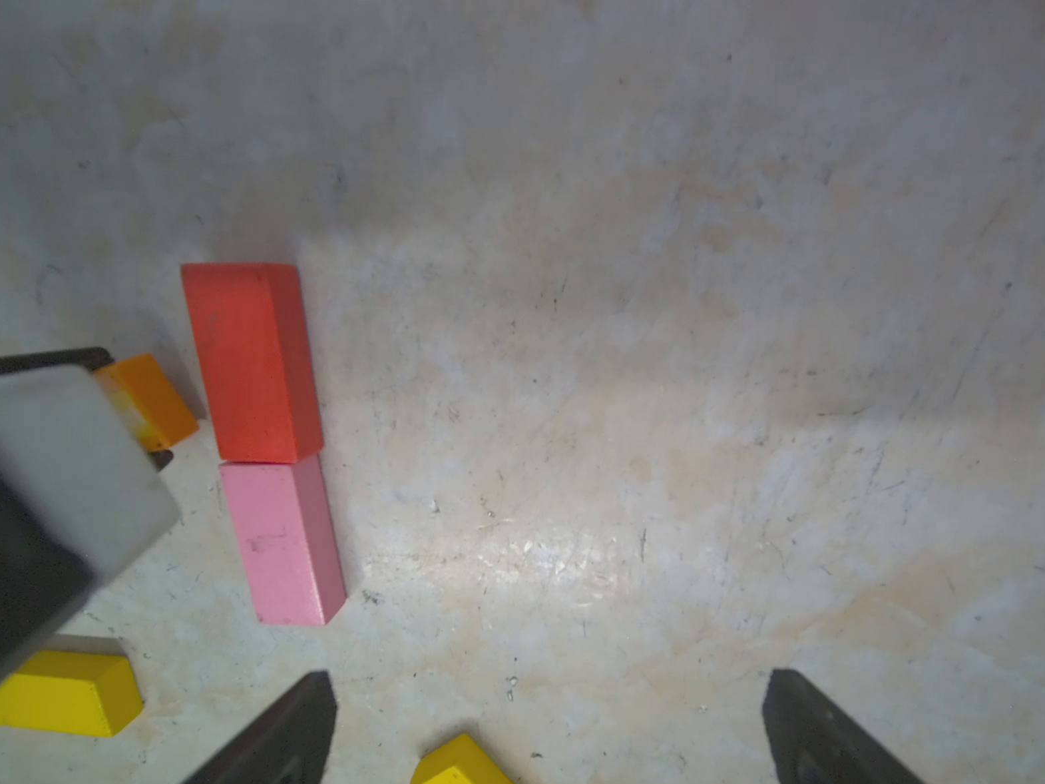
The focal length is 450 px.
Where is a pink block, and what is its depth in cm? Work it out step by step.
Position in the image: (275, 495)
Opposite edges: (269, 464), (301, 625)
Size in pixels = √((301 − 269)² + (625 − 464)²) = 164 px
Actual size ≈ 5.9 cm
Depth = focal length × actual size / size in pixels = 450 × 5.9 / 164 = 16.2 cm
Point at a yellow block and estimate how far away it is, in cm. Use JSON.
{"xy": [71, 692], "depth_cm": 19.0}
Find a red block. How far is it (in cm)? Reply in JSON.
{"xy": [244, 298], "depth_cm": 13.5}
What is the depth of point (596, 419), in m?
0.147
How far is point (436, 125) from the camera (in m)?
0.129
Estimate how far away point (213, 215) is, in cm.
14.4
